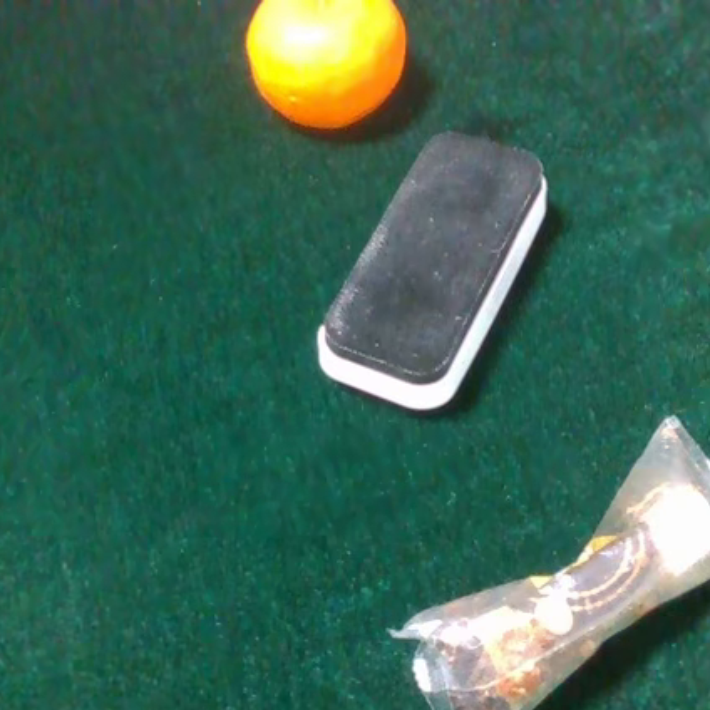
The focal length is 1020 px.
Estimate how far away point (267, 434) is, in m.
0.416
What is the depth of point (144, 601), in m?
0.383
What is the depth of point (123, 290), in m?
0.465
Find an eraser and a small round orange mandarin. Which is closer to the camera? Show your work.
Eraser: pixel (406, 325), depth ≈ 40.4 cm
Small round orange mandarin: pixel (325, 57), depth ≈ 46.7 cm
Compare the depths: 40.4 < 46.7
Closer: eraser
